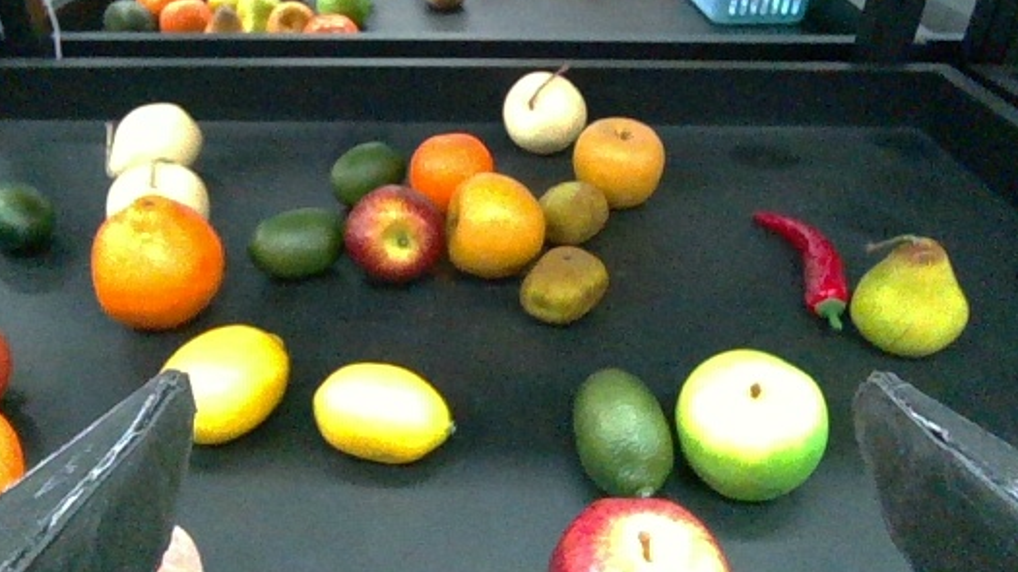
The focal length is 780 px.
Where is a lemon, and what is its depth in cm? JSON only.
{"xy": [382, 412], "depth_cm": 47.0}
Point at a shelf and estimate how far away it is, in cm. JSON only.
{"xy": [708, 266], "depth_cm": 68.6}
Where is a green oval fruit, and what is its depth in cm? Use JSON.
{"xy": [621, 429], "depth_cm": 45.2}
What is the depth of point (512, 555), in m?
0.430
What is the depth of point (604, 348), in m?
0.591
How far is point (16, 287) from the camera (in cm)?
65.6
